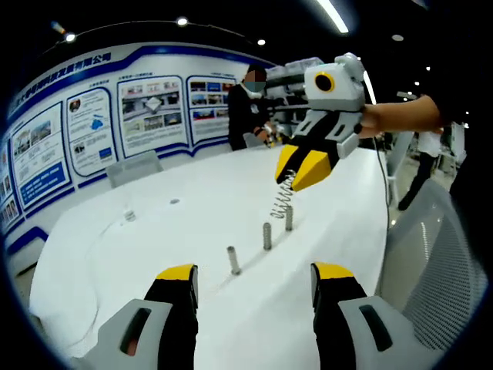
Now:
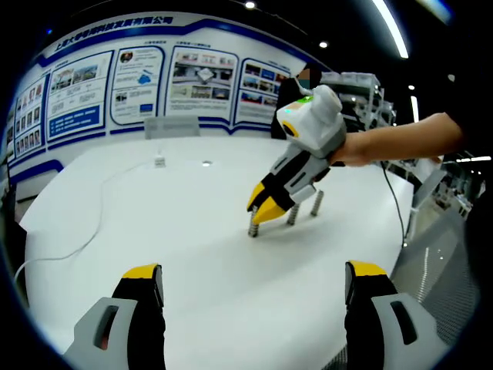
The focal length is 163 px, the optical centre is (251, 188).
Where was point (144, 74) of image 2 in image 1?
[95, 119]
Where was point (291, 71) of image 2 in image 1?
[236, 77]
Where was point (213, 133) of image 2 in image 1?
[175, 161]
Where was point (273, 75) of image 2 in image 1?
[219, 86]
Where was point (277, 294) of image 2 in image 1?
[274, 324]
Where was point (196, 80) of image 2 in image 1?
[145, 112]
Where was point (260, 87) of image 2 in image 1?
[209, 101]
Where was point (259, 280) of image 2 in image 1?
[253, 316]
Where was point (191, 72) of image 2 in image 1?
[139, 105]
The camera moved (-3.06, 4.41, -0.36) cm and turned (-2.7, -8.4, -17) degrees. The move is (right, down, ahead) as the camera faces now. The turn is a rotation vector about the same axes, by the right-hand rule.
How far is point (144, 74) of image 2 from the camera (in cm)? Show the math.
Match in image 1: (95, 119)
Lens distortion: too large to triangulate
Depth by eye ≈ 131.4 cm
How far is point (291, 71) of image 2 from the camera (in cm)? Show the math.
Match in image 1: (236, 77)
Lens distortion: too large to triangulate
Depth by eye ≈ 229.2 cm
